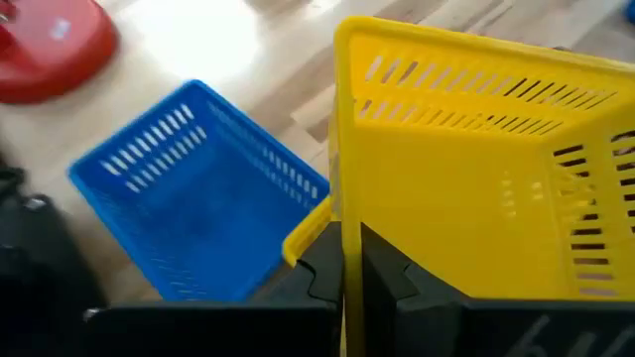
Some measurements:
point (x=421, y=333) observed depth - 1.9 in
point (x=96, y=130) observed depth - 12.5 in
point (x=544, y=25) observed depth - 14.1 in
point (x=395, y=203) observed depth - 6.3 in
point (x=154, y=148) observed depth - 10.1 in
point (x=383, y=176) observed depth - 6.4 in
